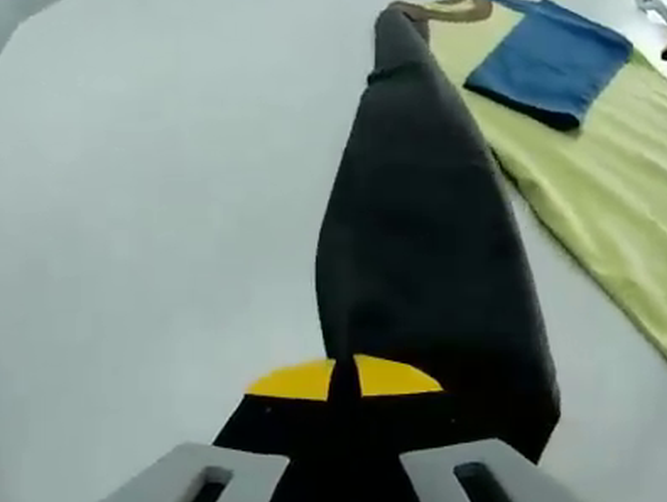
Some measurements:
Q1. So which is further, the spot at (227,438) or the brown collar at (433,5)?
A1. The brown collar at (433,5).

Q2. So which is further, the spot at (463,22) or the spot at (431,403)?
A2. The spot at (463,22).

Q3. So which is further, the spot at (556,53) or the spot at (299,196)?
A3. The spot at (556,53).

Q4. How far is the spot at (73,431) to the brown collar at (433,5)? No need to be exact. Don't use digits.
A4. Seventeen inches.

